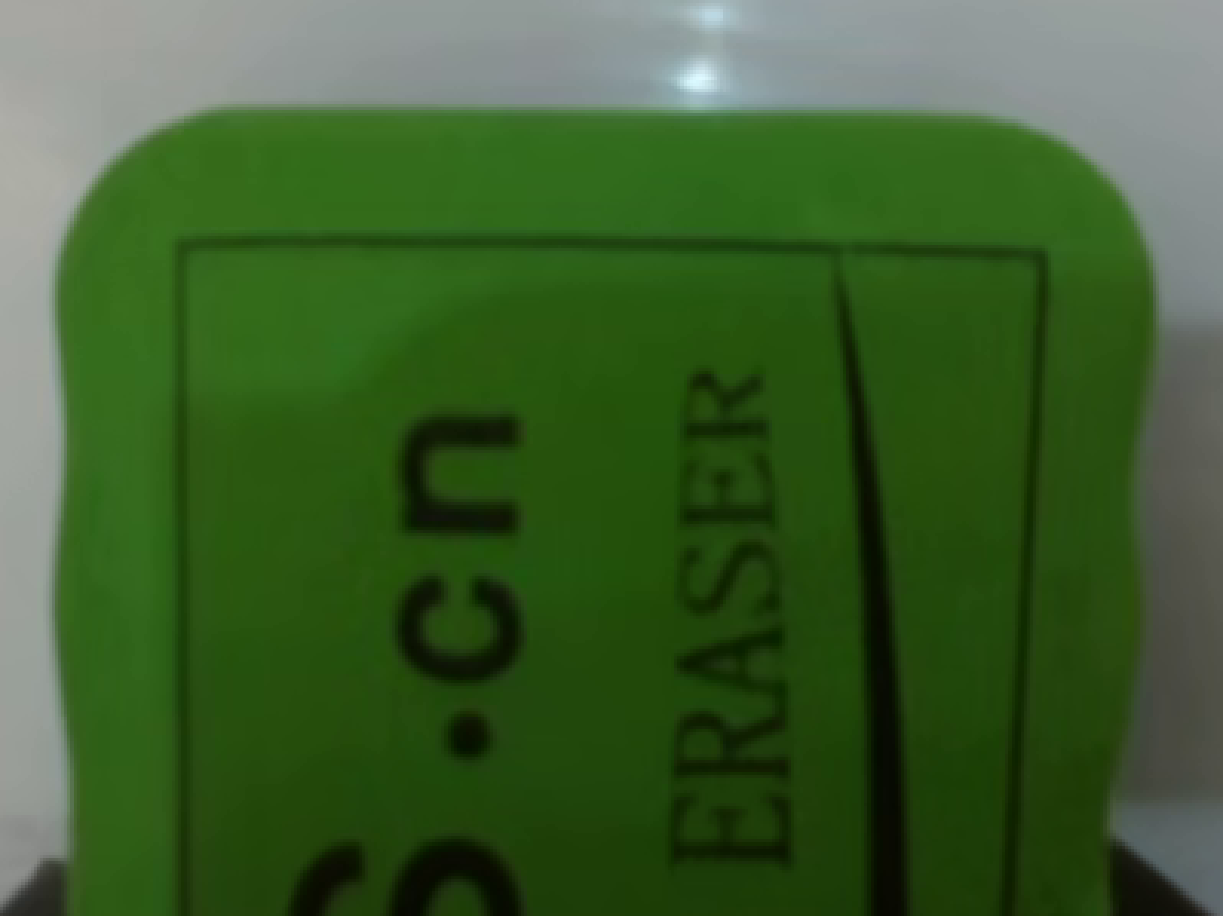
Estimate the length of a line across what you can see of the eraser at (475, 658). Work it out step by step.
True size ≈ 5.1 cm
Edges: (59, 658), (1135, 658)
Apparent size = 1135 - 59 = 1076 px
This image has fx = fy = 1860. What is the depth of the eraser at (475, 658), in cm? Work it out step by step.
Distance = focal length · true size / apparent size = 1860 · 5.1 / 1076 = 8.8 cm
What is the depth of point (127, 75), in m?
0.120
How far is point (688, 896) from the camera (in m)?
0.088
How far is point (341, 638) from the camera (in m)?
0.087
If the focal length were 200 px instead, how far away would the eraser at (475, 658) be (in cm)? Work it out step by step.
Distance = focal length · true size / apparent size = 200 · 5.1 / 1076 = 0.9 cm
